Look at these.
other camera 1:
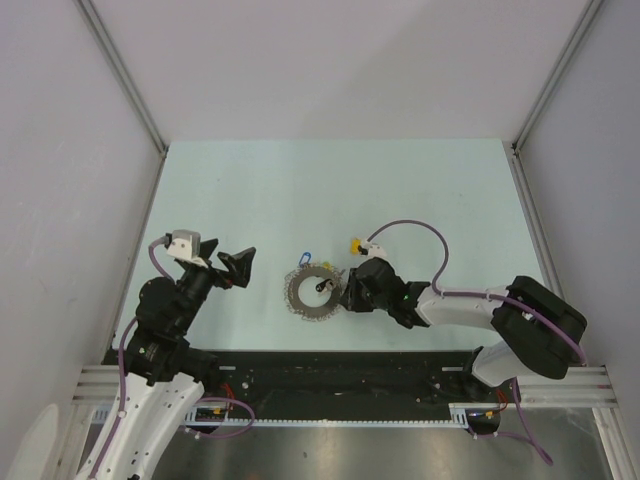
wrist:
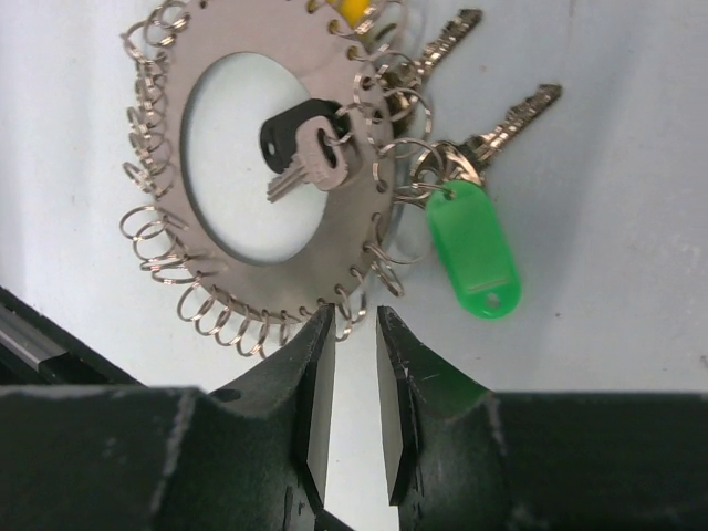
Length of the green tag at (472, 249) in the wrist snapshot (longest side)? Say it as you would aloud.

Two inches

